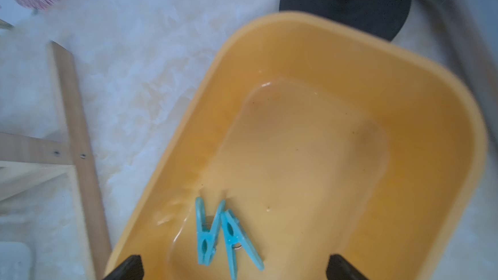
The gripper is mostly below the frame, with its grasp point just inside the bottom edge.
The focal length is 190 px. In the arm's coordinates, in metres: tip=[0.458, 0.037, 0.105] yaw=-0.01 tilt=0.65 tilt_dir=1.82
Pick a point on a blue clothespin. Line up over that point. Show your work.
Blue clothespin: pixel (235, 235)
Spot straight below the gripper: (252, 235)
Offset right in the picture ≈ -0.014 m
Offset up in the picture ≈ 0.001 m
Picture right, in the arm's axes = (cos(yaw), sin(yaw)) = (cos(-0.01), sin(-0.01)) = (1.000, -0.010)
Picture up, in the arm's axes = (-sin(yaw), cos(yaw)) = (0.010, 1.000)
Move = offset right * picture right + offset up * picture up = -0.014 * (1.000, -0.010) + 0.001 * (0.010, 1.000) = (-0.014, 0.001) m
Target = tip + move = (0.458, 0.037) + (-0.014, 0.001) = (0.444, 0.038) m
Length of the move = sqrt((-0.014)^2 + 0.001^2) = 0.014 m
Lined up before moving (within 0.02 m)? 0.014 < 0.02, so yes
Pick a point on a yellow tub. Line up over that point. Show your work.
Yellow tub: pixel (329, 131)
Spot straight below the gripper: (252, 235)
Offset right in the picture ≈ 0.070 m
Offset up in the picture ≈ 0.089 m
Picture right, in the arm's axes = (cos(yaw), sin(yaw)) = (cos(-0.01), sin(-0.01)) = (1.000, -0.010)
Picture up, in the arm's axes = (-sin(yaw), cos(yaw)) = (0.010, 1.000)
Move = offset right * picture right + offset up * picture up = 0.070 * (1.000, -0.010) + 0.089 * (0.010, 1.000) = (0.071, 0.088) m
Target = tip + move = (0.458, 0.037) + (0.071, 0.088) = (0.529, 0.125) m
Length of the move = sqrt(0.071^2 + 0.088^2) = 0.113 m
Lined up before moving (within 0.02 m)? 0.113 >= 0.02, so no
